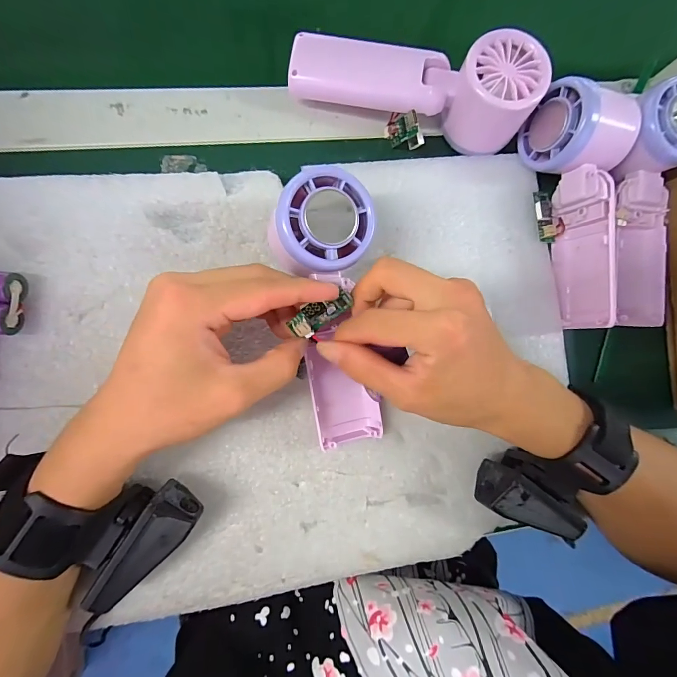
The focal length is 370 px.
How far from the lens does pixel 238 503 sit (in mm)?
242

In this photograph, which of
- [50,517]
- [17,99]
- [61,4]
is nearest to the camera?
[50,517]

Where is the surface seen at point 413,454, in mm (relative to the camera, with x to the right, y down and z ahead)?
(52, 80, 259)

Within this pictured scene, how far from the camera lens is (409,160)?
0.893 feet

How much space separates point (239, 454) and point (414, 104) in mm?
260

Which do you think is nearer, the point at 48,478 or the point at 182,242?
the point at 48,478

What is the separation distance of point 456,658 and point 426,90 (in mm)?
331

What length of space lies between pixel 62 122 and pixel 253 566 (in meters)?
0.322

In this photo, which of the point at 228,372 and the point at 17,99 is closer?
the point at 228,372

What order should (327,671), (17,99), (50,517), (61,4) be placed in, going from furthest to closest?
(61,4) > (17,99) > (327,671) > (50,517)

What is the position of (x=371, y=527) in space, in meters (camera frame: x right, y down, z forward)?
(0.022, 0.127, 0.251)

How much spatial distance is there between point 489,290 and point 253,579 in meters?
0.254

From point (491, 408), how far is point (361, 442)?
90 millimetres

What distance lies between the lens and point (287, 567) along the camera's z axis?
24.3 cm

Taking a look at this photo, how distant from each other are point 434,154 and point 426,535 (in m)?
0.276

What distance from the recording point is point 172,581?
0.234 m

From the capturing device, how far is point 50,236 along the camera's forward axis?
23.4cm

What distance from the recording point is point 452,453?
0.865 ft

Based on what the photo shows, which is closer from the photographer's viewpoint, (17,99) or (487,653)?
(487,653)

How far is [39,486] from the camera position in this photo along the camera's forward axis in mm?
175

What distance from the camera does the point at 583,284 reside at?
0.911 ft

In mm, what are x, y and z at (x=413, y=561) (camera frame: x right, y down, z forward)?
(51, 150, 252)

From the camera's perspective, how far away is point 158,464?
0.780 ft
